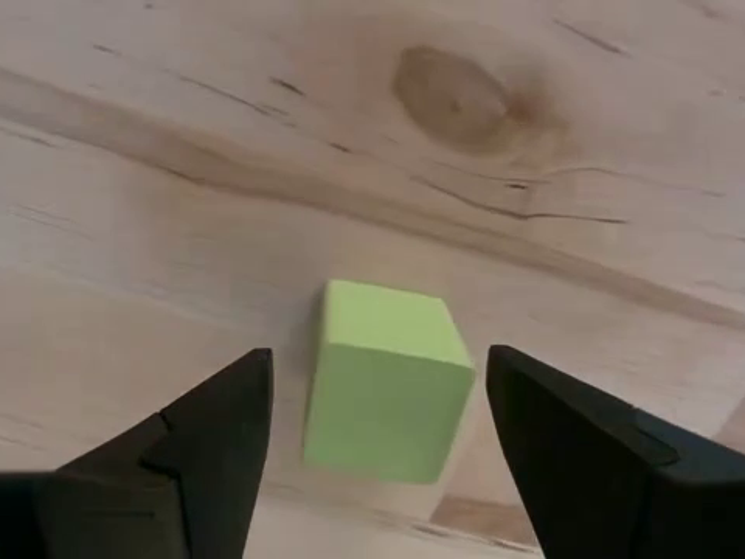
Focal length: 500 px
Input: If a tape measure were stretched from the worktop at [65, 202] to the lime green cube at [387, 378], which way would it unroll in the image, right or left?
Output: right
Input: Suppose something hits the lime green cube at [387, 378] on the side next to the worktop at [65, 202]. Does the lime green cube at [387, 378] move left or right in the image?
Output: right
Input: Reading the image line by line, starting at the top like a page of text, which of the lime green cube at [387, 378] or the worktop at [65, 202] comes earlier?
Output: the worktop
